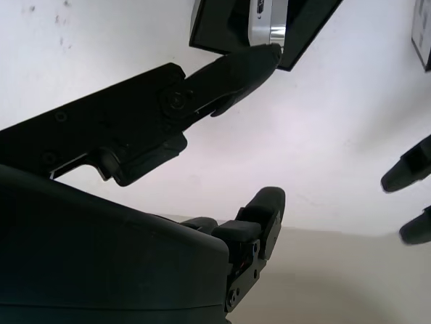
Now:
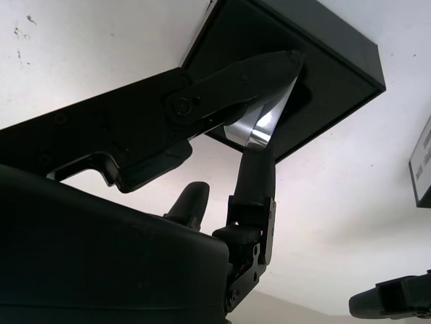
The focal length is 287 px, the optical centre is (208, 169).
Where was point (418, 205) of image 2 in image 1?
[426, 70]
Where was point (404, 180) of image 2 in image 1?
[411, 59]
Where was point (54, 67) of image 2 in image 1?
[91, 43]
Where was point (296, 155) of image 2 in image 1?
[309, 65]
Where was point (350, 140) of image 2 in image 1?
[353, 33]
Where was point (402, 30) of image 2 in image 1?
out of view
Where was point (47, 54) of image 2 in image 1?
[84, 32]
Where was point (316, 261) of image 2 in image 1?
[351, 174]
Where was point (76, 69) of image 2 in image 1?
[109, 39]
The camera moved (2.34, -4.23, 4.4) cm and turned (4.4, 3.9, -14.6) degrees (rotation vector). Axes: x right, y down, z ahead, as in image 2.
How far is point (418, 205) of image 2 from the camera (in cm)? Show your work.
Match in image 1: (426, 70)
Lens distortion: small
With the camera's turn undone = (426, 70) rotated by (-4.4, -3.9, 14.6) degrees = (408, 150)
Shift in y = 150 - 205 = -55 px
Pixels from centre = 150 - 169 = -19 px
Depth = (focal length * move down - pixels from centre * move ahead) / shift = (287 * (-4.23) - (-19) * 4.4) / (-55) = (-1214.01 - (-83.6)) / (-55) = -1130.41 / (-55) = 20.6 cm
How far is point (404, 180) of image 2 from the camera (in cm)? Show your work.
Match in image 1: (411, 59)
Lens distortion: small
With the camera's turn undone = (411, 59) rotated by (-4.4, -3.9, 14.6) degrees = (397, 136)
Shift in y = 136 - 180 = -44 px
Pixels from centre = 136 - 169 = -33 px
Depth = (focal length * move down - pixels from centre * move ahead) / shift = (287 * (-4.23) - (-33) * 4.4) / (-44) = (-1214.01 - (-145.2)) / (-44) = -1068.81 / (-44) = 24.3 cm
